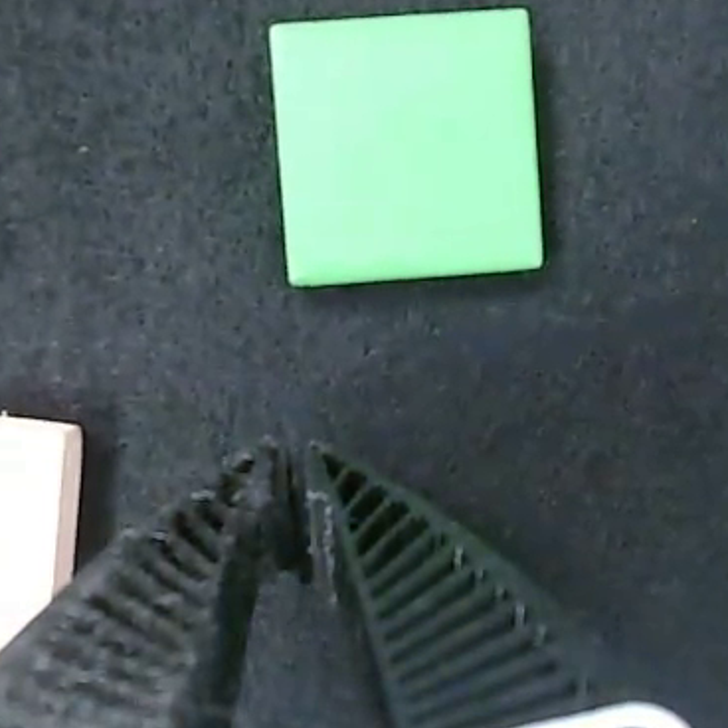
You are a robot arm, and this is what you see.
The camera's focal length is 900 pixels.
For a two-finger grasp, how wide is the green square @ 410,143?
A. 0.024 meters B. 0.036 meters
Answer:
B
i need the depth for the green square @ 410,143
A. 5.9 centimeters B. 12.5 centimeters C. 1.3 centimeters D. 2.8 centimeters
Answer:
B
